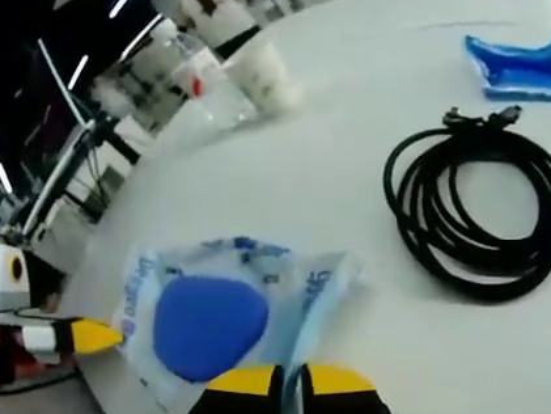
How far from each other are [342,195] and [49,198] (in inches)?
21.36

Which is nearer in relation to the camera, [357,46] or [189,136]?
[357,46]

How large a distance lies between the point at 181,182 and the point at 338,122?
0.21 meters

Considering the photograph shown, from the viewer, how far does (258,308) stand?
0.462 ft

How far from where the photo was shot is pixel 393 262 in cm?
13.6

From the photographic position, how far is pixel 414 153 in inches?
6.79

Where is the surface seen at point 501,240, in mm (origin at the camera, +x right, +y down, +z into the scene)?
(105, 13, 96)

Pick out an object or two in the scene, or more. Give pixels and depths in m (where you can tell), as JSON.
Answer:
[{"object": "coiled black cable", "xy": [480, 212]}, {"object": "blue packet", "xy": [534, 68]}, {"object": "pack", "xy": [212, 325], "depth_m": 0.149}]

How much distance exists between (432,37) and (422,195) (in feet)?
0.89

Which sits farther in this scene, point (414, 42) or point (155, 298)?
point (414, 42)

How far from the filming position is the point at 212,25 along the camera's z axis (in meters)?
1.65

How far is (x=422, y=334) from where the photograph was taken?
104mm

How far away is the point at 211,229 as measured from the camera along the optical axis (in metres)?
0.24

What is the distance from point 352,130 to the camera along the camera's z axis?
0.735ft

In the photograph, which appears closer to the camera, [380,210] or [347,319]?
[347,319]

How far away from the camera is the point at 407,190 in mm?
158

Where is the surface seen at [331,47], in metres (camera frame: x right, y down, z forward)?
(0.088, -0.260, 0.390)

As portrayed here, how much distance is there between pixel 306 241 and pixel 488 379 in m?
0.13
